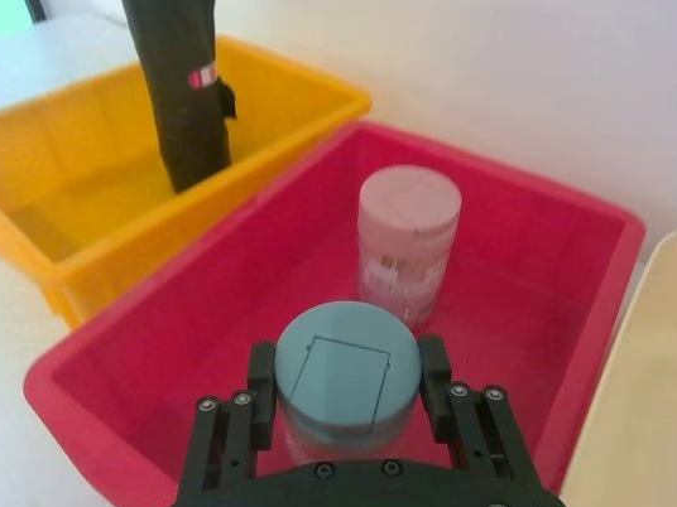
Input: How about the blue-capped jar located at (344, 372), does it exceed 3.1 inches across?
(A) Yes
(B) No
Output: (B) No
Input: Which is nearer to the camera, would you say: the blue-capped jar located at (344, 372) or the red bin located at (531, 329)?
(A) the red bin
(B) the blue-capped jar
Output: (B) the blue-capped jar
